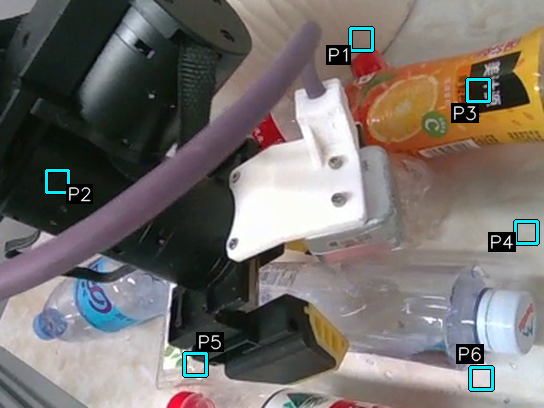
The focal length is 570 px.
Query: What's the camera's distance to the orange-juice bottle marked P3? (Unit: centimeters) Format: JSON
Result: {"estimate_cm": 32.5}
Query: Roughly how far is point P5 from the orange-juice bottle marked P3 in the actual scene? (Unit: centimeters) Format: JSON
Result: {"estimate_cm": 24.1}
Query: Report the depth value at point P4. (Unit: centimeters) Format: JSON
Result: {"estimate_cm": 33.5}
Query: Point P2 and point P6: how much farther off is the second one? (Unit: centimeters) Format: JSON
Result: {"estimate_cm": 9.7}
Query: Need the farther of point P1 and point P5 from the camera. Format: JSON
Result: {"estimate": "point P1"}
